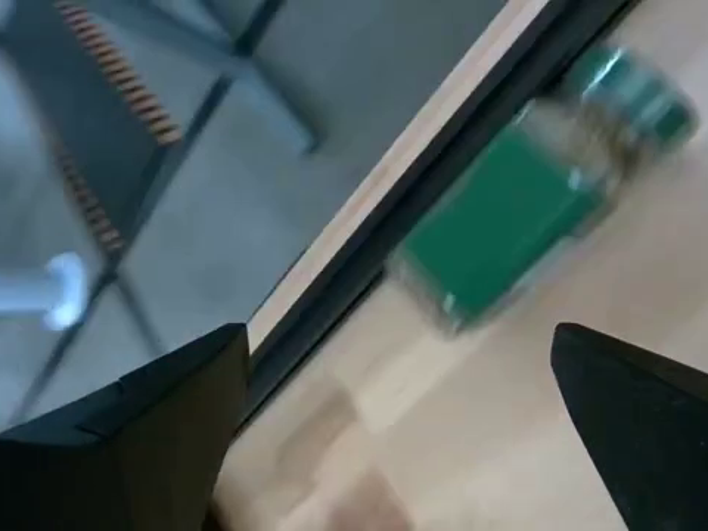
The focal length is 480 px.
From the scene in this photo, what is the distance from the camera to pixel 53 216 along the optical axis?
1.878 meters

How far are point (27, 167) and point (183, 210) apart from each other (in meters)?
1.062

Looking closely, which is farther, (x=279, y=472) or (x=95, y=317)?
(x=95, y=317)

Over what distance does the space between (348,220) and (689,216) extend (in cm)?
15.2

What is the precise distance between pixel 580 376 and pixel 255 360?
8.44 inches

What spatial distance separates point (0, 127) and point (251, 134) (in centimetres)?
161.0

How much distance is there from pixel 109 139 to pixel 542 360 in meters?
1.845

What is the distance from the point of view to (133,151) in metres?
1.630

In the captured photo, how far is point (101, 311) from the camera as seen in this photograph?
65.98 inches

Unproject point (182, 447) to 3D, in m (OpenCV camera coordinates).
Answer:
(-0.027, 0.028, 0.073)

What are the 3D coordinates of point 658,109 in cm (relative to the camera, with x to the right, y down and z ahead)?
(11.1, -5.7, 17.5)

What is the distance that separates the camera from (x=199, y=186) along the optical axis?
144.7 cm

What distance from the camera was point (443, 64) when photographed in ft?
3.598

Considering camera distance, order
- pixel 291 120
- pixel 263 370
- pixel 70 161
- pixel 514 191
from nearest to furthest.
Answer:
pixel 514 191, pixel 263 370, pixel 291 120, pixel 70 161

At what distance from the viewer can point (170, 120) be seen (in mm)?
1546

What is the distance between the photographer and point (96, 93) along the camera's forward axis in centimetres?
178.2

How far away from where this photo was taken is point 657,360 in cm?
8.6

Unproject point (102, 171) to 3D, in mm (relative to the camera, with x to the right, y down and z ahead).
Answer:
(-910, -339, 1717)

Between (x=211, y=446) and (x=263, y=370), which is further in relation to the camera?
(x=263, y=370)

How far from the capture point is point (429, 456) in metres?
0.242

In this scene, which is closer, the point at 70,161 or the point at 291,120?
the point at 291,120

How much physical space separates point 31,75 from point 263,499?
2.426 m

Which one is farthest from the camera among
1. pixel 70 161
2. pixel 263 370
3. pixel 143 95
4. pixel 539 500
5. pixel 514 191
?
pixel 70 161
